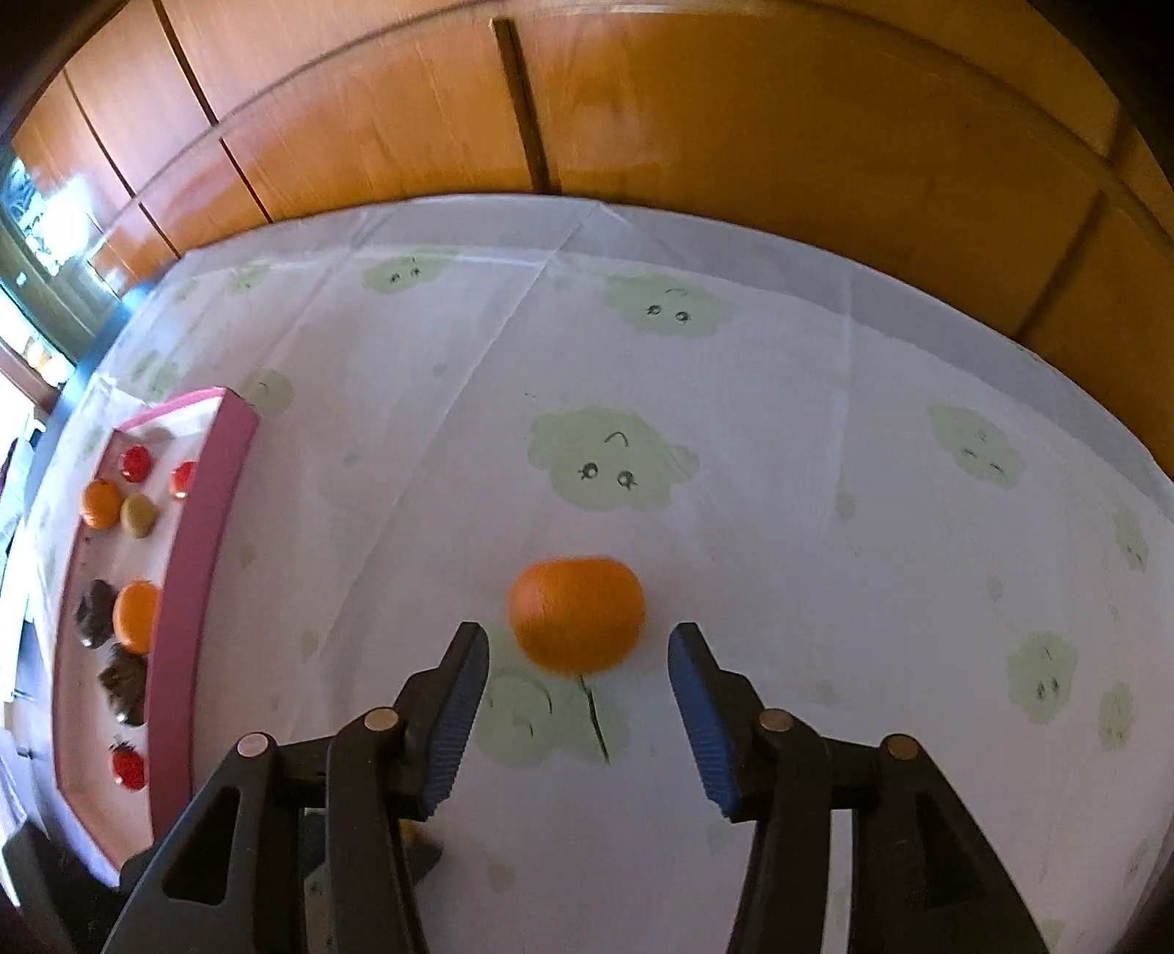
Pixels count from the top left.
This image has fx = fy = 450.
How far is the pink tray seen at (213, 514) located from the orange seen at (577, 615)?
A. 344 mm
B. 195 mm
B

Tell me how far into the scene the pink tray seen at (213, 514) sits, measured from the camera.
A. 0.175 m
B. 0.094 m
A

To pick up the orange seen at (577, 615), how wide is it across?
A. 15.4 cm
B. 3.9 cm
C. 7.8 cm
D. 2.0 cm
B

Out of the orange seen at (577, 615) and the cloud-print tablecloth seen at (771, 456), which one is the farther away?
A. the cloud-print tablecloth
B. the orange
A

